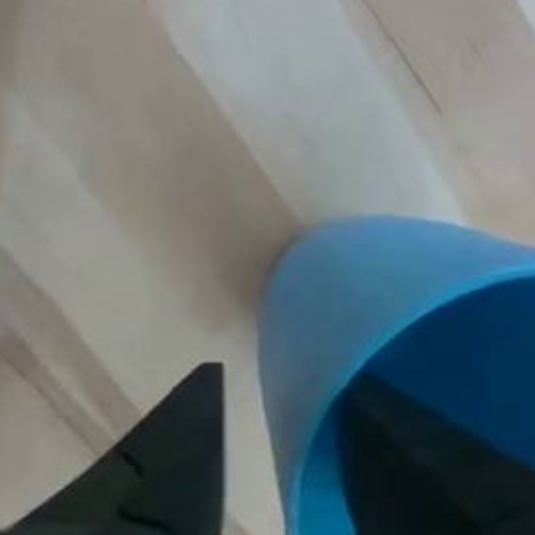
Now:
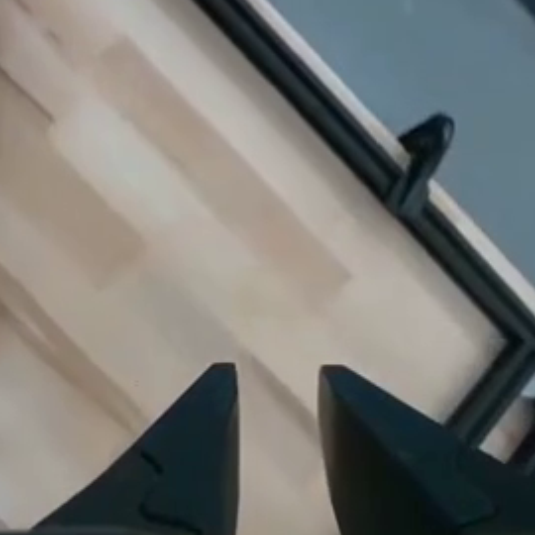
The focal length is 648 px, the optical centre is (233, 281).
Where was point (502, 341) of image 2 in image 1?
out of view
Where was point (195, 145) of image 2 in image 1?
[469, 48]
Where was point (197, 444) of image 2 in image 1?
on the gripper
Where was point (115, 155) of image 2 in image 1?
[290, 52]
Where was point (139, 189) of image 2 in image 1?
[327, 137]
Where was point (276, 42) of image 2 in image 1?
out of view
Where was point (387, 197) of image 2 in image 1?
out of view
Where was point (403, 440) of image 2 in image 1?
on the gripper
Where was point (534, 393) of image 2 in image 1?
out of view
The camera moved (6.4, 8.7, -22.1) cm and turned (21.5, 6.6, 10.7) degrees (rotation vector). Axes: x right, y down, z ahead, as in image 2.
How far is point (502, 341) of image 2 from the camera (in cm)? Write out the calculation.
In image 1: out of view, so can't triangulate
Depth by eye ≈ 46.4 cm
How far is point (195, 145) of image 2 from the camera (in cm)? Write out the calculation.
In image 1: (469, 48)
Lens distortion: small
Corrected for the turn = (469, 48) rotated by (-21.5, -6.6, -10.7) degrees = (354, 274)
Disparity in x = 354 − 195 = 159 px
Pixels from centre = 354 − 233 = 121 px
Depth = (focal length × move right − pixels from centre × move ahead) ÷ disparity = (648 × 6.4 − 121 × (-22.1)) ÷ 159 = (4147.2 − (-2674.1)) ÷ 159 = 6821.3 ÷ 159 = 42.9 cm
